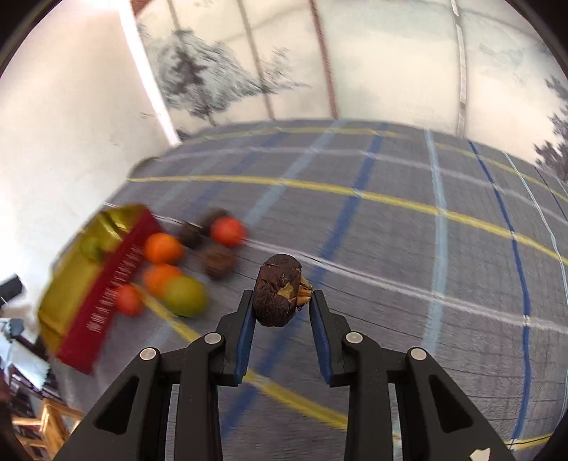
(1) i need the depth for the tin near x=110, y=294
(Unit: cm)
Solution: 18
(2) How far off is the wrinkled dark brown fruit near x=275, y=294 from whoever took this picture in cm?
Solution: 10
(3) Hey, which is nearer the camera, the surface at x=347, y=332 or the surface at x=298, y=291?
Solution: surface at x=347, y=332
(4) Can you measure the wrinkled dark brown fruit near x=275, y=294 to the tin near x=110, y=294 in cm?
Solution: 21
(5) The surface at x=354, y=364 or the surface at x=125, y=148, which one's closer?
Solution: surface at x=354, y=364
(6) How much distance separates the camera from the surface at x=191, y=227 in cm?
Solution: 22
